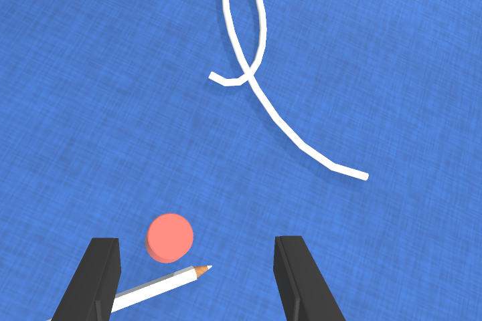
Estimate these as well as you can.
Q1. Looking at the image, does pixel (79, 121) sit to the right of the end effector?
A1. No

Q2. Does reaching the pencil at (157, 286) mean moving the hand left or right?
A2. Left

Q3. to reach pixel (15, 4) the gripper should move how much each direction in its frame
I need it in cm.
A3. Left 14.8 centimetres, up 5.5 centimetres, forward 28.3 centimetres

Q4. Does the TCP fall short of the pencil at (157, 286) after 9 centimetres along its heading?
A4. Yes

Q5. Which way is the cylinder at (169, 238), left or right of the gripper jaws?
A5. Left

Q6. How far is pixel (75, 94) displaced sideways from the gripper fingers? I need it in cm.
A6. Left 9.4 centimetres

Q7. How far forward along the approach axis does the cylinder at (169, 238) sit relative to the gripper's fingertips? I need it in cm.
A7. 15.5 centimetres

